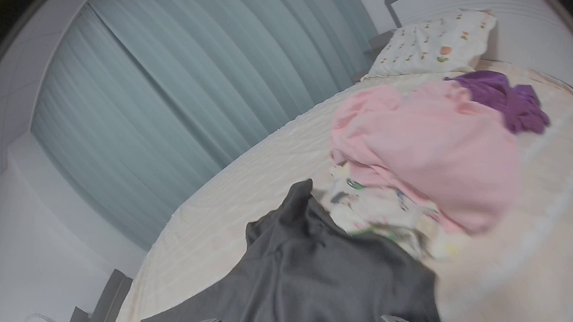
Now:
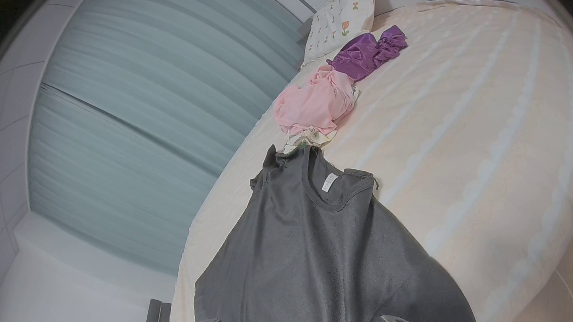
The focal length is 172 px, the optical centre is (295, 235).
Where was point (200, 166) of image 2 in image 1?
[208, 149]
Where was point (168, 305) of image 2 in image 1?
[131, 281]
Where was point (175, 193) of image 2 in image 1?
[173, 168]
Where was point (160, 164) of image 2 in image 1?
[166, 131]
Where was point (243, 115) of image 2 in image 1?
[275, 109]
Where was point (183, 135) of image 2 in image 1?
[201, 108]
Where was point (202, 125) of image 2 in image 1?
[226, 104]
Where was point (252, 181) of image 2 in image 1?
[252, 227]
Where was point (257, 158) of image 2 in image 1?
[271, 176]
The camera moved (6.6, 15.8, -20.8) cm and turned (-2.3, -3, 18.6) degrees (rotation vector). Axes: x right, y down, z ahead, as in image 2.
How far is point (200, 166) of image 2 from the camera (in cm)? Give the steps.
Match in image 1: (208, 149)
Lens distortion: too large to triangulate
Depth by eye ≈ 145.4 cm
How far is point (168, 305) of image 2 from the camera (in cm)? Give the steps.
Match in image 1: (131, 281)
Lens distortion: too large to triangulate
Depth by eye ≈ 192.2 cm
